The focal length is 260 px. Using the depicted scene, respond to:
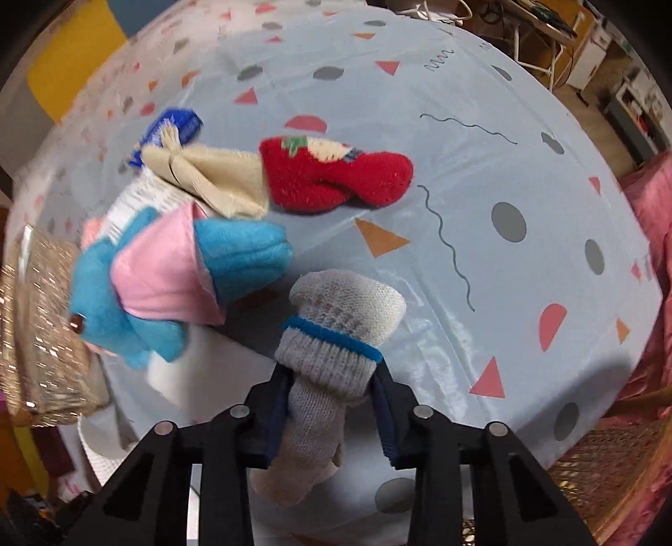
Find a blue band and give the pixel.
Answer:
[332,340]

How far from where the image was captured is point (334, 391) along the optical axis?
93 millimetres

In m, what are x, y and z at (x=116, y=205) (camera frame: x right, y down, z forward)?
(-0.176, -0.073, 0.150)

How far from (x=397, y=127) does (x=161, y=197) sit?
0.609ft

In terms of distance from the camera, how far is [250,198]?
0.482 feet

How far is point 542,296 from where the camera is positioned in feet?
0.44

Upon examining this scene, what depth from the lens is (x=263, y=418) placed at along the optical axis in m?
0.07

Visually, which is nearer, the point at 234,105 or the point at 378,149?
the point at 378,149

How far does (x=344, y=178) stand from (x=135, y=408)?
0.765 ft

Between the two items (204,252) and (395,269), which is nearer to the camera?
(204,252)

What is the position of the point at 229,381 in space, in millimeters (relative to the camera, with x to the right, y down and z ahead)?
(-58, 51, 135)

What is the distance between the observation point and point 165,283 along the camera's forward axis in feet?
0.36

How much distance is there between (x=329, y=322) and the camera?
99 millimetres

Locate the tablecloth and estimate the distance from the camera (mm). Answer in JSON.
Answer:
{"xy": [504, 168], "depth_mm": 153}

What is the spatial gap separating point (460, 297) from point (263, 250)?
0.12 meters

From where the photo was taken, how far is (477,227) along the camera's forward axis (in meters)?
0.15

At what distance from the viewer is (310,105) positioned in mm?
182

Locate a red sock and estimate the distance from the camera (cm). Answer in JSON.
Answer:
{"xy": [336, 177], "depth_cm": 13.0}

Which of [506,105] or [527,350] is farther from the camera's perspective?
[506,105]

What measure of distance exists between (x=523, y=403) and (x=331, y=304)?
0.484 feet

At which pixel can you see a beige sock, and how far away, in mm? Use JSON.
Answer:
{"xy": [210, 177], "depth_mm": 131}
